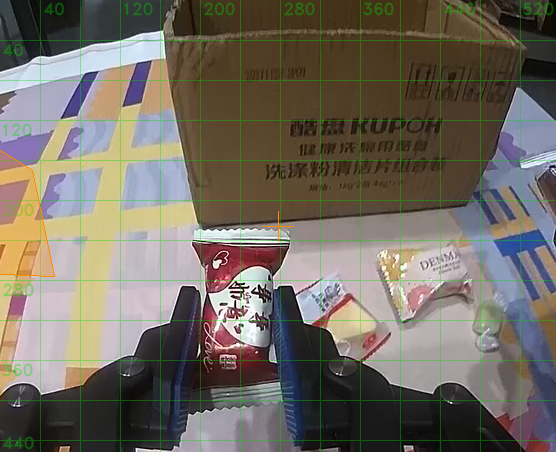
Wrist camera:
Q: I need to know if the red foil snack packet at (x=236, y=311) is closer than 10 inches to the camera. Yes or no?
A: yes
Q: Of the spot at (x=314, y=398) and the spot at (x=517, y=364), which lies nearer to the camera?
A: the spot at (x=314, y=398)
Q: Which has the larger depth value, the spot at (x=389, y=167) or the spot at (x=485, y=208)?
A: the spot at (x=485, y=208)
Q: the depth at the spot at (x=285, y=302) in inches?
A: roughly 4.2 inches
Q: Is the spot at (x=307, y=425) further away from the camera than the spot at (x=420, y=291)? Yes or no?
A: no
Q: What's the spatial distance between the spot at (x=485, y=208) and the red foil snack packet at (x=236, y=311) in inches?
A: roughly 11.0 inches
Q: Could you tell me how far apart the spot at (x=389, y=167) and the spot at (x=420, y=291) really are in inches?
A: roughly 3.4 inches
